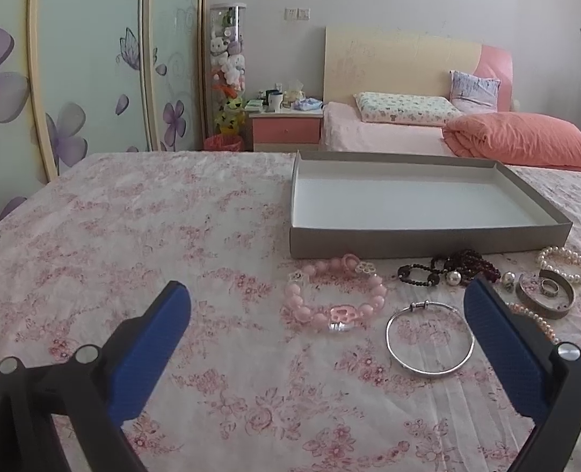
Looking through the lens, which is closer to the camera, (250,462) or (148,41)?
(250,462)

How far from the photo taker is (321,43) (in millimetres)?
1991

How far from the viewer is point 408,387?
0.622 feet

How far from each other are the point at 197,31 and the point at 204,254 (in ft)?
7.178

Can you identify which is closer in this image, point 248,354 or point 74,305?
point 248,354

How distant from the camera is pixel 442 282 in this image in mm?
272

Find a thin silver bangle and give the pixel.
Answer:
(430, 344)

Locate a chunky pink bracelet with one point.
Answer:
(335, 299)

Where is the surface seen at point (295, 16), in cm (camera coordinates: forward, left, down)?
(189.3, 0.5, -148.0)

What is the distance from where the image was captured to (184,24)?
166.3 cm

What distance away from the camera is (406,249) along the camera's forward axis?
0.968 feet

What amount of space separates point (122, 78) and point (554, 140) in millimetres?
1901

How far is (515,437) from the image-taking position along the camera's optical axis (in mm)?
141

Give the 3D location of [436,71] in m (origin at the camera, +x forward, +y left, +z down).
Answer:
(1.953, -1.019, -1.152)

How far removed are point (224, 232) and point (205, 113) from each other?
7.060ft

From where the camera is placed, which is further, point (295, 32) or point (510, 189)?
point (295, 32)

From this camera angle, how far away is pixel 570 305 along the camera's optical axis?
0.212m

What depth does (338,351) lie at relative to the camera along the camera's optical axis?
8.64 inches

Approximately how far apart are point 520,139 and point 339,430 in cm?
135.1
